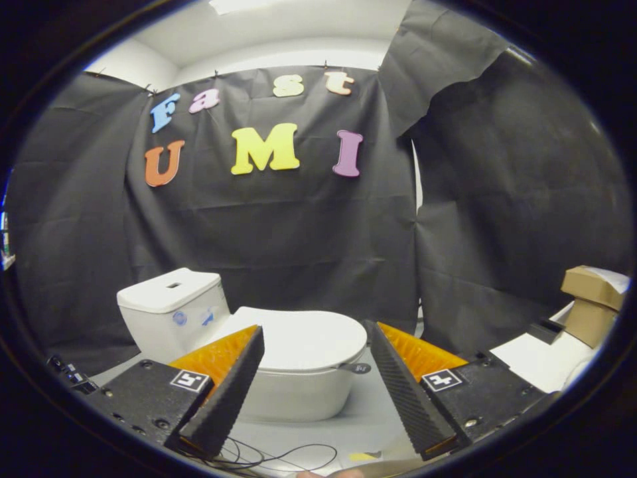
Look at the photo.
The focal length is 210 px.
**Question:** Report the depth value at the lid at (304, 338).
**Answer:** It's roughly 531 millimetres from the lens.

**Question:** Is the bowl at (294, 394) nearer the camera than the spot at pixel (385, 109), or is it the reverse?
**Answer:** Looks like the bowl at (294, 394).

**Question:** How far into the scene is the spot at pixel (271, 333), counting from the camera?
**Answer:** 559 millimetres.

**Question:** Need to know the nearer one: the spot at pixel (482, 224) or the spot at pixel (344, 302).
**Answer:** Looks like the spot at pixel (482, 224).

